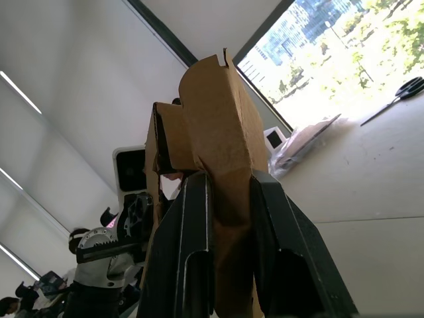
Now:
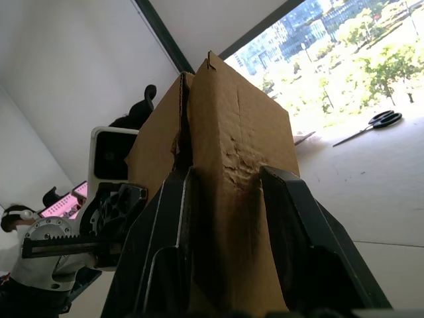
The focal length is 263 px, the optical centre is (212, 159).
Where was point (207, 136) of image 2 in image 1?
moved
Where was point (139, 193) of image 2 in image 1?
[146, 201]
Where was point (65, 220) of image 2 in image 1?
[109, 230]
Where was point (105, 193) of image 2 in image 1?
[130, 203]
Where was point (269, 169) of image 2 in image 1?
on the gripper
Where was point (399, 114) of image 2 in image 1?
out of view
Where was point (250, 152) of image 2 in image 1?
moved
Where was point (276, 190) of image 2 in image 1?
on the gripper
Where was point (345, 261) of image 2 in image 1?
on the gripper
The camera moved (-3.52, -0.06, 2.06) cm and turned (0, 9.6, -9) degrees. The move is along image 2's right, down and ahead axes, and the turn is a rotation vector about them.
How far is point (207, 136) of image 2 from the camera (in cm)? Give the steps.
Same point in image 1: it moved, so can't triangulate
Estimated depth ~ 9.9 cm
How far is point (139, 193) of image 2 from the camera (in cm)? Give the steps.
Same point in image 1: (146, 201)
Lens distortion: small
With the camera's turn undone = (146, 201) rotated by (0, -9.6, 9) degrees = (90, 188)
Shift in x = 90 - 139 = -49 px
Pixels from centre = 90 - 212 = -122 px
Depth = (focal length * move right - pixels from centre * move ahead) / shift = (263 * (-3.52) - (-122) * 2.06) / (-49) = (-925.76 - (-251.32)) / (-49) = -674.44 / (-49) = 13.8 cm
